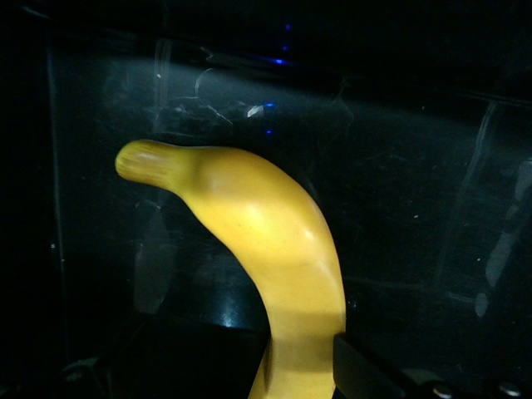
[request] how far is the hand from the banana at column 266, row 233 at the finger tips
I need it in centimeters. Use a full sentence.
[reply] Distance from the claw tips to the banana at column 266, row 233 is estimated at 7.3 cm.
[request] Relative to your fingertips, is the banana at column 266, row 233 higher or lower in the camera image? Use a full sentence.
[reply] In the camera image, the banana at column 266, row 233 appears higher than the fingertips.
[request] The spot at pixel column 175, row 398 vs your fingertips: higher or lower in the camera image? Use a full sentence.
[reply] In the camera image, the spot at pixel column 175, row 398 appears lower than the fingertips.
